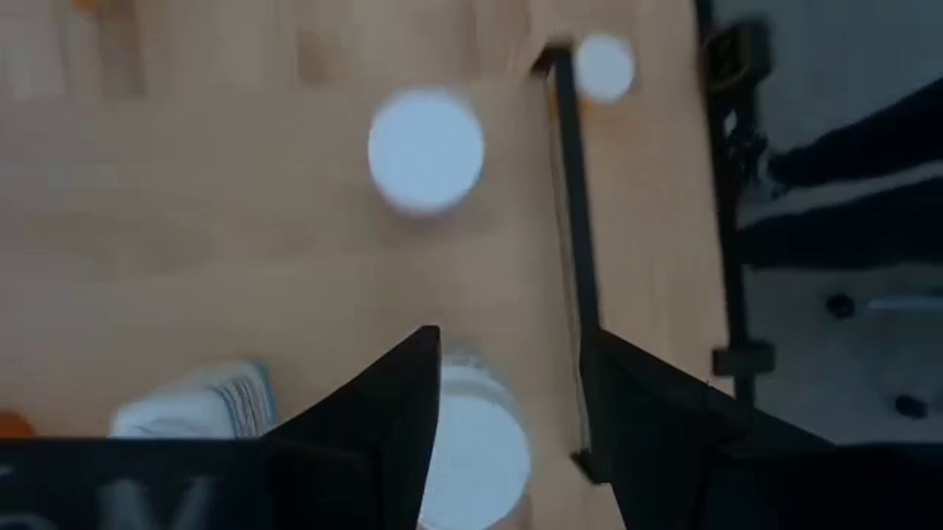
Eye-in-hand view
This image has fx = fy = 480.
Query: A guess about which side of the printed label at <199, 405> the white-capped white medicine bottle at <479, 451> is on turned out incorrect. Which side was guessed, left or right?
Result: Left
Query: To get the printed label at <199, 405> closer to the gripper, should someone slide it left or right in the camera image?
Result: Right
